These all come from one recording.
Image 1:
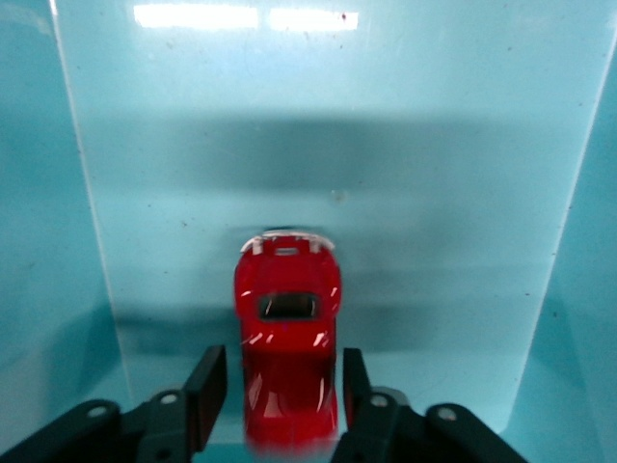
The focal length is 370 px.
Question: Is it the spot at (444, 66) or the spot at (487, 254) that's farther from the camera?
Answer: the spot at (487, 254)

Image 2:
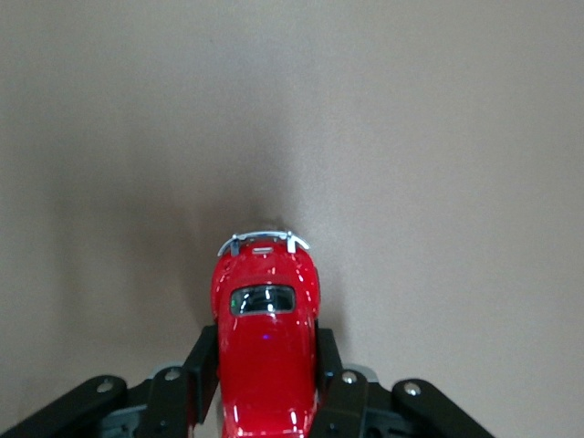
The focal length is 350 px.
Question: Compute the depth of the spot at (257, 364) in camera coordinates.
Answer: approx. 13.2 centimeters

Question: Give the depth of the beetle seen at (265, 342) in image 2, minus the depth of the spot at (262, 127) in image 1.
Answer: -2.0 centimeters

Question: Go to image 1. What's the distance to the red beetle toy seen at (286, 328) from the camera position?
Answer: approx. 14.3 centimeters

